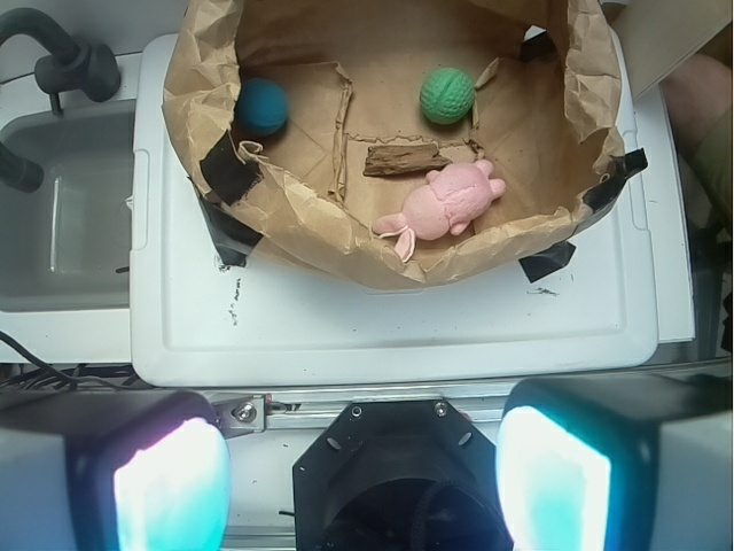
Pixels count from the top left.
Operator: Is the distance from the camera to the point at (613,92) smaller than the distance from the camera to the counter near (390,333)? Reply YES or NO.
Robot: YES
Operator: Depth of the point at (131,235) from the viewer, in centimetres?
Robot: 29.4 centimetres, roughly.
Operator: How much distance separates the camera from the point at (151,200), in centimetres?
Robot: The camera is 29.5 centimetres from the point at (151,200).
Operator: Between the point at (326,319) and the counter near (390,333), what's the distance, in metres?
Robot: Just about 0.049 metres.
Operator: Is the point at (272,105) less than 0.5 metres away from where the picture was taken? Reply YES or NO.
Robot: YES
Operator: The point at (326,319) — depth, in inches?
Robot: 11.3 inches.
